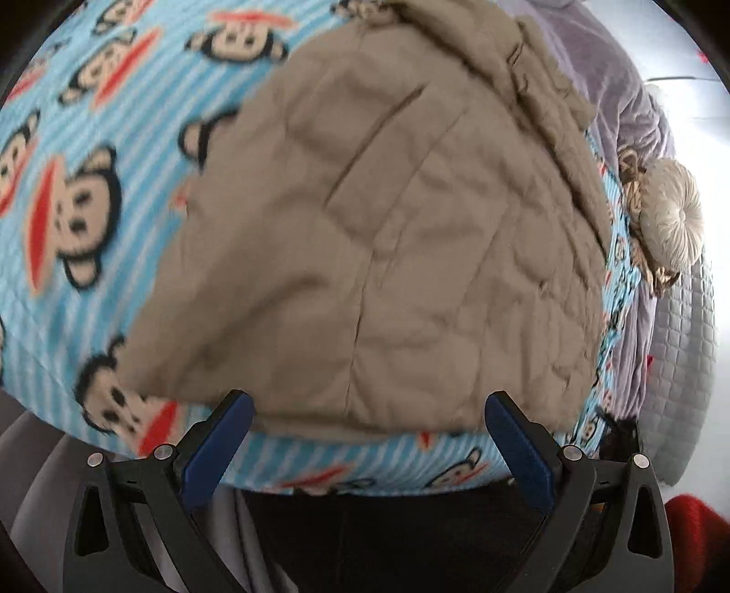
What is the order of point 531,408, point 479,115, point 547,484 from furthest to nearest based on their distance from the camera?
point 531,408, point 479,115, point 547,484

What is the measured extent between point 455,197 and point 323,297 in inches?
5.00

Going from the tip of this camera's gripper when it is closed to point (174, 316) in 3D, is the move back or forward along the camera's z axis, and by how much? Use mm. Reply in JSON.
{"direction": "back", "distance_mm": 25}

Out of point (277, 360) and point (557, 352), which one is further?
point (557, 352)

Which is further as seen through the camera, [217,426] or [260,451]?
[260,451]

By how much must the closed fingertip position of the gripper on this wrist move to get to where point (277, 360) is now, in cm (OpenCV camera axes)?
(-4.5, -1.0, 0.6)

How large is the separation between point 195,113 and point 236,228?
0.10m

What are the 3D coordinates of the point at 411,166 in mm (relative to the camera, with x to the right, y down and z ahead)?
(30, -101, 175)

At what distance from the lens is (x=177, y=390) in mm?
113

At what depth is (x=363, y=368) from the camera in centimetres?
16.0

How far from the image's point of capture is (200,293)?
0.360 feet

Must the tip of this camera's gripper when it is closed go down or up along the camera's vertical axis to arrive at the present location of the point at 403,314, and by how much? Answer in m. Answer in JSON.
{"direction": "up", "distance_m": 0.034}

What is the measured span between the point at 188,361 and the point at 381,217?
0.446 ft

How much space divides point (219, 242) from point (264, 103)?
0.263 ft

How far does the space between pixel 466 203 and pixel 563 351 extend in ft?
0.83

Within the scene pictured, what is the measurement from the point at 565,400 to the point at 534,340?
0.21 m

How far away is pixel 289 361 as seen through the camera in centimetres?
14.0

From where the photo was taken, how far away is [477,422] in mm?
212

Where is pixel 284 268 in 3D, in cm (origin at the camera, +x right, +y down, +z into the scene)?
(-4.1, -2.2, 13.5)

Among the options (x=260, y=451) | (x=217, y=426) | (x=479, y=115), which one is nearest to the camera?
(x=217, y=426)

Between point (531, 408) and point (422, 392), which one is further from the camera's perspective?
point (531, 408)

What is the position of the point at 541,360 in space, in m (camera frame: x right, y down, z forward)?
(0.186, 0.051, 0.258)

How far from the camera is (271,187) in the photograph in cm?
12.6

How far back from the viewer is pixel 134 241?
12.1 cm

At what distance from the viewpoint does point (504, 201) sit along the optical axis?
21.6cm

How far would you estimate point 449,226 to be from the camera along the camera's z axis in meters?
0.19

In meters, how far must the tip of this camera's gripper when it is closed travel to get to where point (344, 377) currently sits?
0.03
